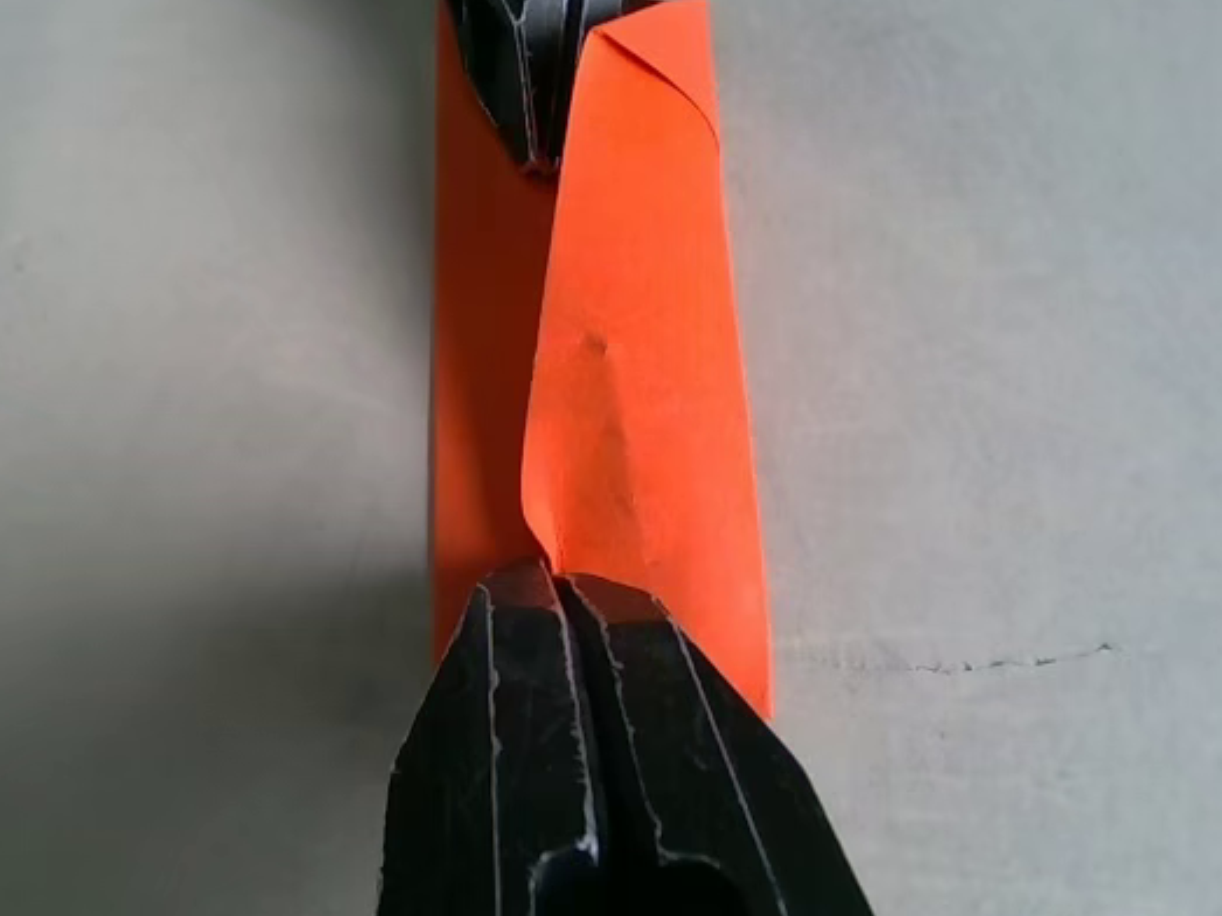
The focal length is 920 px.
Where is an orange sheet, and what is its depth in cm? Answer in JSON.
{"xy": [592, 417], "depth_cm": 10.9}
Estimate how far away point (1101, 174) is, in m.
0.160
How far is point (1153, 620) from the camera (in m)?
0.120
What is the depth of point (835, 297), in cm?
13.5
